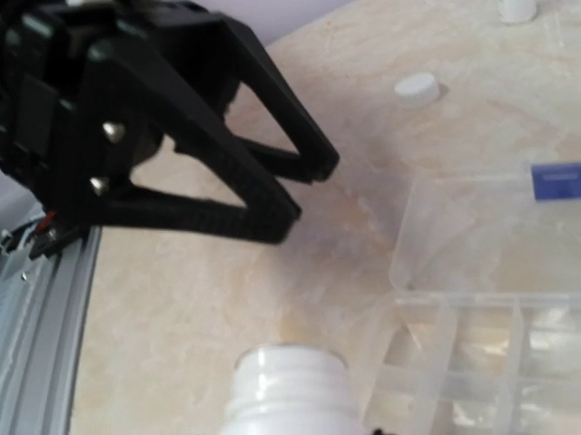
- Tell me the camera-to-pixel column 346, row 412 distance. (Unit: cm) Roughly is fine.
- 8 centimeters
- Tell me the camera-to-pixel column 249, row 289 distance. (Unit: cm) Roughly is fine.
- 24 centimeters
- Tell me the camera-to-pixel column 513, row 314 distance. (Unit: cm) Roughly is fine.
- 16 centimeters
